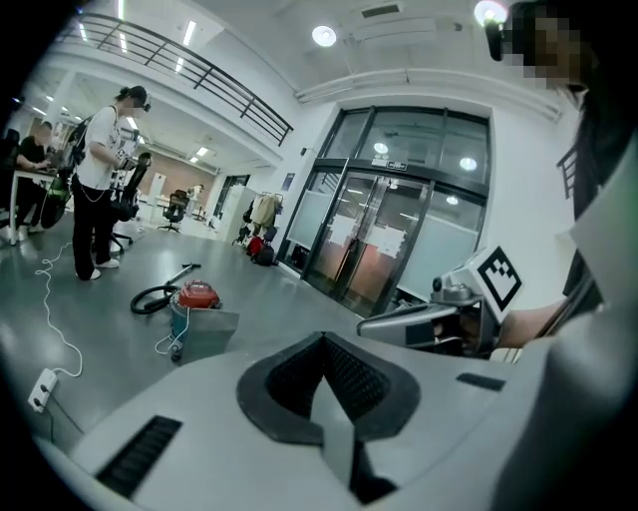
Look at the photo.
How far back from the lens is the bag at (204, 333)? 0.61 m
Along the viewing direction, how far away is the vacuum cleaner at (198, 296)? 0.68 m
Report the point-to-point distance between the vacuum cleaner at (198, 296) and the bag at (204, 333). 0.20 m
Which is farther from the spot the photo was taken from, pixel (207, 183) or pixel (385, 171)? pixel (207, 183)
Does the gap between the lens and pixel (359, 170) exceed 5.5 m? no
